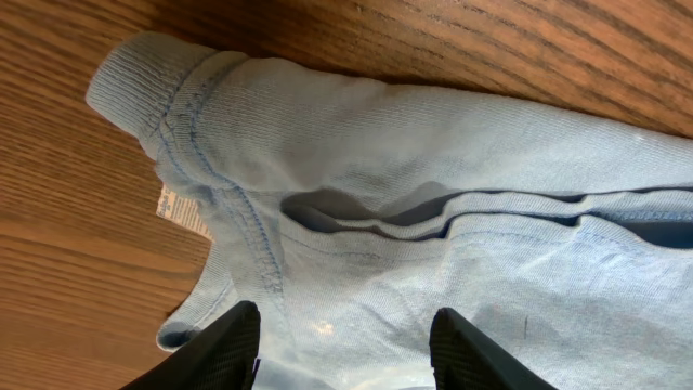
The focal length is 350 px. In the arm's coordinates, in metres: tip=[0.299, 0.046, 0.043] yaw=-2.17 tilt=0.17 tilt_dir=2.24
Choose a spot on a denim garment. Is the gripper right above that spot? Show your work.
Denim garment: pixel (403, 200)
Where the gripper would land: (351, 214)
Error right in the picture ≈ 0.018 m
Error up in the picture ≈ 0.007 m
Picture right, in the arm's axes = (cos(yaw), sin(yaw)) = (cos(-2.17), sin(-2.17)) = (-0.564, -0.826)
Picture up, in the arm's axes = (-sin(yaw), cos(yaw)) = (0.826, -0.564)
Move = error right × picture right + error up × picture up = 0.018 × (-0.564, -0.826) + 0.007 × (0.826, -0.564) = (-0.004, -0.019) m
Goal = tip + move = (0.299, 0.046) + (-0.004, -0.019) = (0.295, 0.027) m
Distance to move = √((-0.004)² + (-0.019)²) = 0.019 m
Lined up (within 0.02 m)? 0.019 < 0.02, so yes
